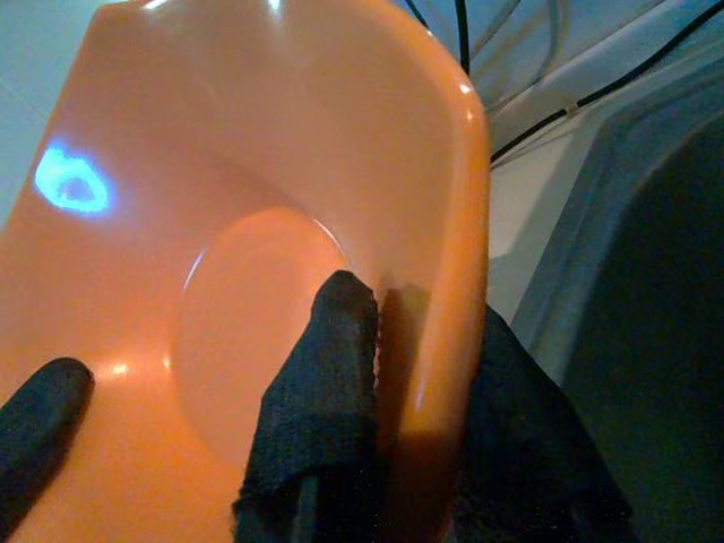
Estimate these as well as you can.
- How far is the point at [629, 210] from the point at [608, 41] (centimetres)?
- 18.4 cm
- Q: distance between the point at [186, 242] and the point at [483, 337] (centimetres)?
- 15.5 cm
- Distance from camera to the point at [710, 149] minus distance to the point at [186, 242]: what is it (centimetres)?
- 6.1 cm
